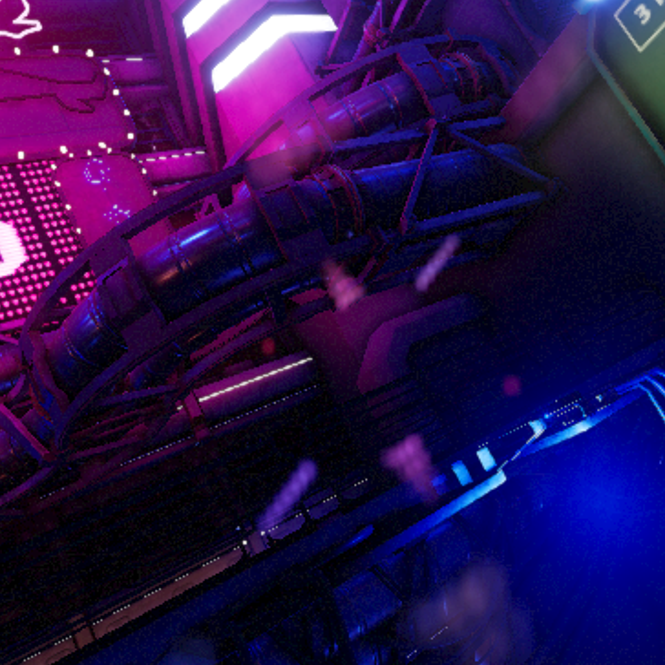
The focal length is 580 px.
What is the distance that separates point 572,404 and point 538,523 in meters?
6.08

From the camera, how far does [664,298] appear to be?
10.9m

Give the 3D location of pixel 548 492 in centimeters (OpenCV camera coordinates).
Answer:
(359, 266, 927)

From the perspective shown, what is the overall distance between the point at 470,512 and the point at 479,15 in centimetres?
1420

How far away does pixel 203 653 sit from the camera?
4.31m

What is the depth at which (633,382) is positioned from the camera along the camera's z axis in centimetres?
651

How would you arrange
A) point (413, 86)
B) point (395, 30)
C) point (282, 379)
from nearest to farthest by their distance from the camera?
point (413, 86) < point (395, 30) < point (282, 379)

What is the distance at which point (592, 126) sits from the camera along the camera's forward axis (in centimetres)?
1147

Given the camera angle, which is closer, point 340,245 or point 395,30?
point 340,245

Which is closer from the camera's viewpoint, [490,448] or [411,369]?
[490,448]

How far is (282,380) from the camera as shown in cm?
2051

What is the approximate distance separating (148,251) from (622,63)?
869cm

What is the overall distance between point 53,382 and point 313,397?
11.3 m

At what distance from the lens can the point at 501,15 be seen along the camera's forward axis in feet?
52.6

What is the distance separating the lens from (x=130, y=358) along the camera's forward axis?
9651 mm

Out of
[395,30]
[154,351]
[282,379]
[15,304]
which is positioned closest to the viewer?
[154,351]

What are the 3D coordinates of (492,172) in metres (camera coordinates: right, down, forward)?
(3.35, -3.28, 12.12)

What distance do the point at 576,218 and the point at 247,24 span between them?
1457 cm

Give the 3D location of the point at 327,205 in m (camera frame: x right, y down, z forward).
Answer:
(-0.04, -2.14, 10.18)

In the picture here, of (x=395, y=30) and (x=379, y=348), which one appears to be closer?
(x=379, y=348)

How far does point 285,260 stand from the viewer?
33.5 feet

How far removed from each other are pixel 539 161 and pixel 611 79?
8.88ft

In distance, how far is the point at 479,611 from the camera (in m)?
8.79
